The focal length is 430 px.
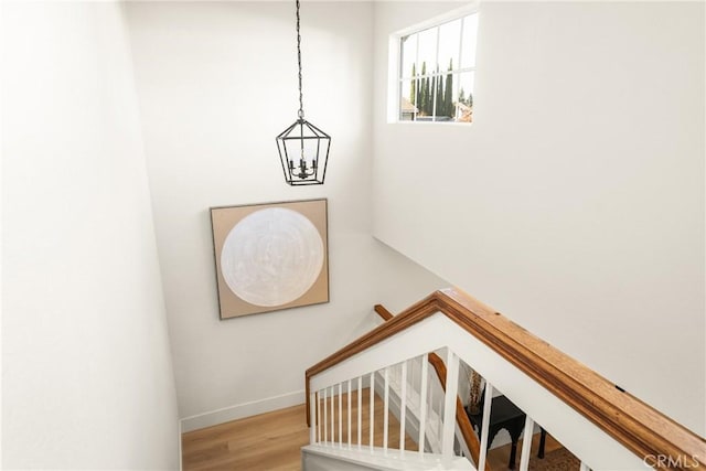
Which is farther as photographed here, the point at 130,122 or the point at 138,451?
the point at 130,122

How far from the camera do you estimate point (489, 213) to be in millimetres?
2520

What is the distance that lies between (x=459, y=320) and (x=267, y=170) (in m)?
2.84

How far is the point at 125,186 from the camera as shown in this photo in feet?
7.43

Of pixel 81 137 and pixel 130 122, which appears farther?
pixel 130 122

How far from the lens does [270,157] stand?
11.7 feet

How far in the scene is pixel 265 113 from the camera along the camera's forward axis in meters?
3.46

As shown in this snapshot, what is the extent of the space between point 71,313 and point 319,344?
128 inches

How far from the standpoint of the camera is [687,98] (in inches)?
57.9

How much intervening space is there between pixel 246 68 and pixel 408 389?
3151 mm

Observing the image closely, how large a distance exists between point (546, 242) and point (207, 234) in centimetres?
263

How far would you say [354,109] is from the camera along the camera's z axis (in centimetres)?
375

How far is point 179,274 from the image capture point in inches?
142

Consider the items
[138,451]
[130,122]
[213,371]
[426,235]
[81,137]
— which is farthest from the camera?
[213,371]

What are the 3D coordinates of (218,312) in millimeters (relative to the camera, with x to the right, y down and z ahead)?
(-1209, 697, 3844)

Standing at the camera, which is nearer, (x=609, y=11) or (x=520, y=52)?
(x=609, y=11)

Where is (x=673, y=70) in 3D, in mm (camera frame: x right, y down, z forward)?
(1134, -586, 1508)

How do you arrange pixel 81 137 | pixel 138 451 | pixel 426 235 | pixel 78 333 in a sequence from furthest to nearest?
pixel 426 235 > pixel 138 451 > pixel 81 137 > pixel 78 333

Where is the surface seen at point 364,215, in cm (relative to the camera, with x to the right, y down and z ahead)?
(11, -19, 408)

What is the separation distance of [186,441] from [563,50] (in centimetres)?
424

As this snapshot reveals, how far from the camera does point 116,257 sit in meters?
1.88

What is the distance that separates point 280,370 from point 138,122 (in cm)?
258

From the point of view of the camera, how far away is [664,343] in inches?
64.4
